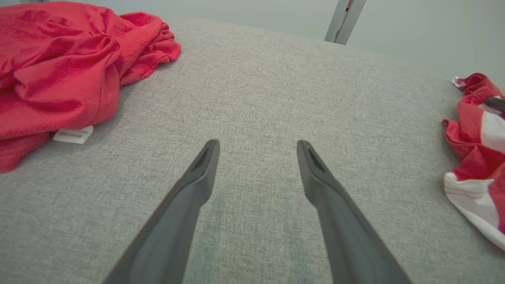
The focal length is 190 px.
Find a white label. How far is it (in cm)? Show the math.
Position in the image: (73, 135)
Endpoints: (52, 138), (91, 134)
Apparent span = sqrt((91 - 52)^2 + (138 - 134)^2) = 39 px
Actual span: about 2.9 cm
Depth = focal length * actual span / apparent span = 190 * 2.9 / 39 = 14.1 cm
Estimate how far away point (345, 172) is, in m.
0.16
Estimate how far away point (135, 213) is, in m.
0.12
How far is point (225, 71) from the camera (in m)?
0.23
